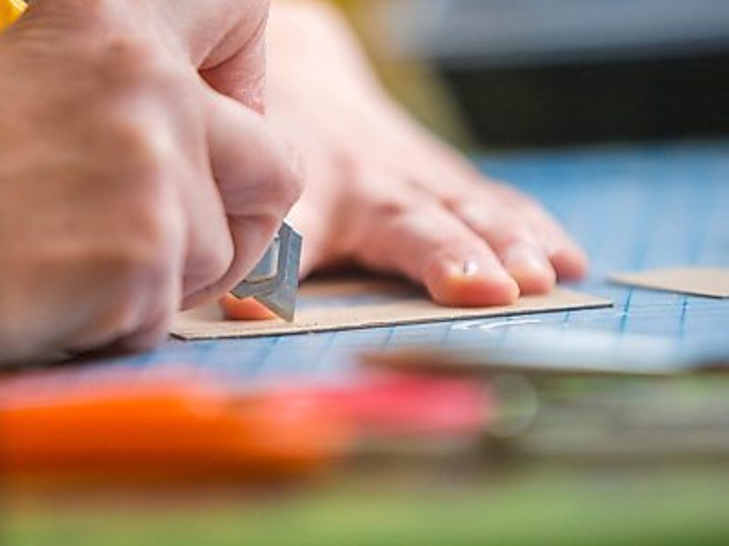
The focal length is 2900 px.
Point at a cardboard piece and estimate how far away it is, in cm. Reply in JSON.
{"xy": [364, 310], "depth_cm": 63.2}
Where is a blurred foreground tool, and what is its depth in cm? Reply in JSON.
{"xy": [191, 424], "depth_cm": 51.1}
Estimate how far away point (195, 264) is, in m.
0.58
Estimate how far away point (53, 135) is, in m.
0.55
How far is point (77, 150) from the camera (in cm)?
54.7
